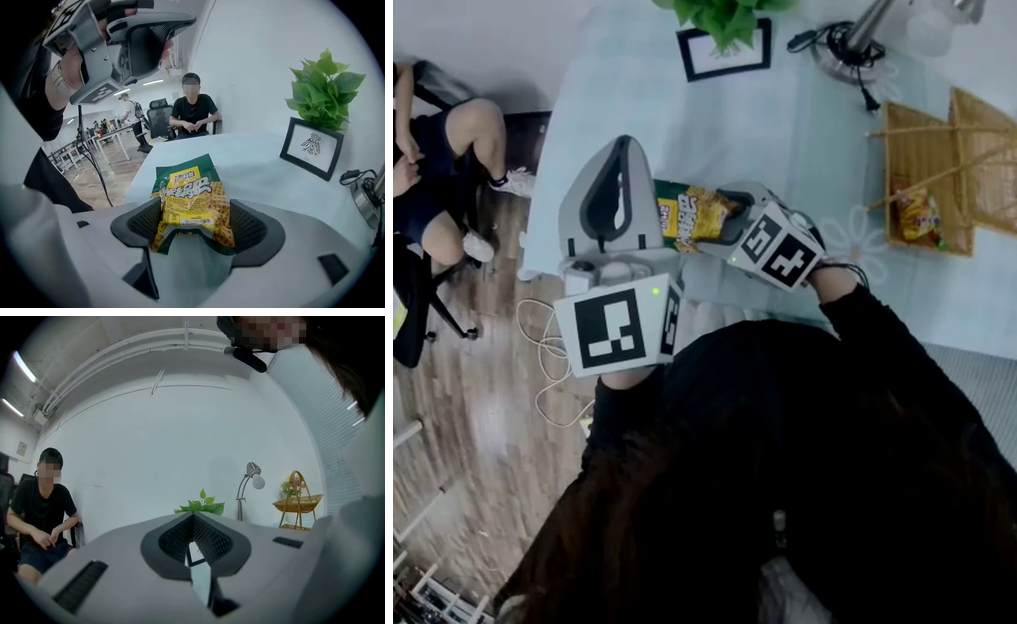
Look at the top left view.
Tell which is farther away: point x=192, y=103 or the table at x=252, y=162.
point x=192, y=103
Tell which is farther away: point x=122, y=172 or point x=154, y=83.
point x=154, y=83
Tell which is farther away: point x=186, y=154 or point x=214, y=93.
point x=214, y=93
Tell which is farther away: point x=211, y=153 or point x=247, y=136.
point x=247, y=136
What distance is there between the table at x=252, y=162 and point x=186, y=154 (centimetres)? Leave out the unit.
17.7
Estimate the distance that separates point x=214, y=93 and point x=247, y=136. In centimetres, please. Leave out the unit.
104.1
